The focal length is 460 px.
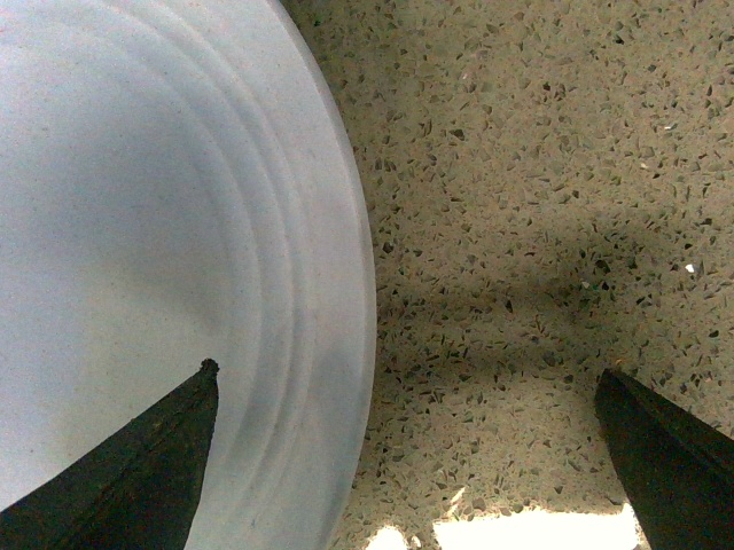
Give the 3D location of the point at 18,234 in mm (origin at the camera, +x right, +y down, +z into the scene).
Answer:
(-89, -12, 115)

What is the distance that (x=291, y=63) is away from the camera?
0.105 meters

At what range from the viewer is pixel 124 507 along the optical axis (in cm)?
6.7

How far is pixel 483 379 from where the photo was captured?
0.112 meters

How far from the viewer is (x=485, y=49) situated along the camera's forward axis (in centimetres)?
11.5

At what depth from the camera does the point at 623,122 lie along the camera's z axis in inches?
4.41

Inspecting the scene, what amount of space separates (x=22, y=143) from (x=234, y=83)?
0.057m

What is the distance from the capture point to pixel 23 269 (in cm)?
11.6

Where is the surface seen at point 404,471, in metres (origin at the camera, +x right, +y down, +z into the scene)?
(0.009, 0.047, 0.112)

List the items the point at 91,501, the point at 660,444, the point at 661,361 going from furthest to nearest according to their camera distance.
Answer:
the point at 661,361 > the point at 660,444 > the point at 91,501

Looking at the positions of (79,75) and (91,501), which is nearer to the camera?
(91,501)

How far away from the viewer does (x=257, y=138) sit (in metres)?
0.108

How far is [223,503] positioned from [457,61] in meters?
0.124

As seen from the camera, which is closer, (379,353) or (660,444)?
(660,444)

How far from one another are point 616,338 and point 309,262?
76 millimetres

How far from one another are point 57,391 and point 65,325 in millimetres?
17

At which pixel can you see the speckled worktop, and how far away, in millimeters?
[528,173], 113 millimeters

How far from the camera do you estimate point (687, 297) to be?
11.0 cm

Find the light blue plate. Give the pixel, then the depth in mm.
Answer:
(149, 207), 113 mm
